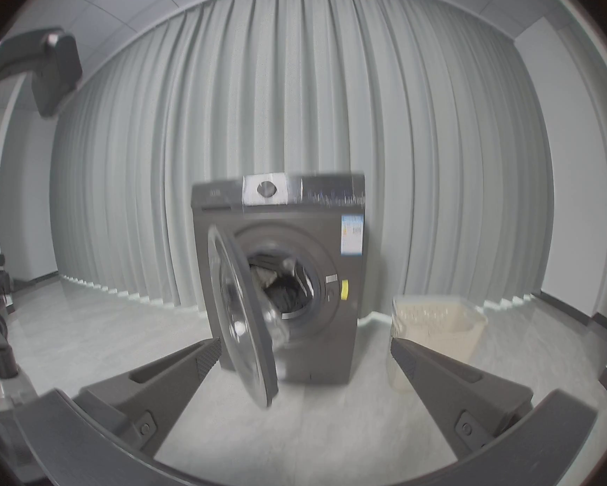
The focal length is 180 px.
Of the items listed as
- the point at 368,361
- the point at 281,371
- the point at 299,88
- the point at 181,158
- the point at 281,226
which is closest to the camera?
the point at 281,226

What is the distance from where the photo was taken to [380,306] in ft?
3.83

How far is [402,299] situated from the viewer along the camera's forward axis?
769 millimetres

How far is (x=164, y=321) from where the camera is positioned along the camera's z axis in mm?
1080

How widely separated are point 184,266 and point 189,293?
22.2 centimetres

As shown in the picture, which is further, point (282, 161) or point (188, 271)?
point (188, 271)

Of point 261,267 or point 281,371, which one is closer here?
point 281,371

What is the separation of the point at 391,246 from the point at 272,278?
758mm

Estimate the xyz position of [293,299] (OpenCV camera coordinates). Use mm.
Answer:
(-45, 250, 787)

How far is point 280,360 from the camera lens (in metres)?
0.66

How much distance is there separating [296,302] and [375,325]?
67.8 centimetres

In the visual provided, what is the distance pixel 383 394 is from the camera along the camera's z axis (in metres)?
0.59

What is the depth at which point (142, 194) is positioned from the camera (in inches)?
45.41

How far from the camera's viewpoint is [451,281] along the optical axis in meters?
1.06

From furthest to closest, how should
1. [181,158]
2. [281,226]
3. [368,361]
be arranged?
1. [181,158]
2. [368,361]
3. [281,226]

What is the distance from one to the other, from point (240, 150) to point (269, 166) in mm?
228

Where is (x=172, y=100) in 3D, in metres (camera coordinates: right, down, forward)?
(-0.978, -1.080, 0.963)

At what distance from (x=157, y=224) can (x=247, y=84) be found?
119.9 centimetres

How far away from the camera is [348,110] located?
0.97m

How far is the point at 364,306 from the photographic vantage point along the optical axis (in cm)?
113.6

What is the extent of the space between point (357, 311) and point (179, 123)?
164.1cm

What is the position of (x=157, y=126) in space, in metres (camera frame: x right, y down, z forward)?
(-1.115, -0.905, 1.026)

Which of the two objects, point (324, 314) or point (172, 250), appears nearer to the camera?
point (324, 314)
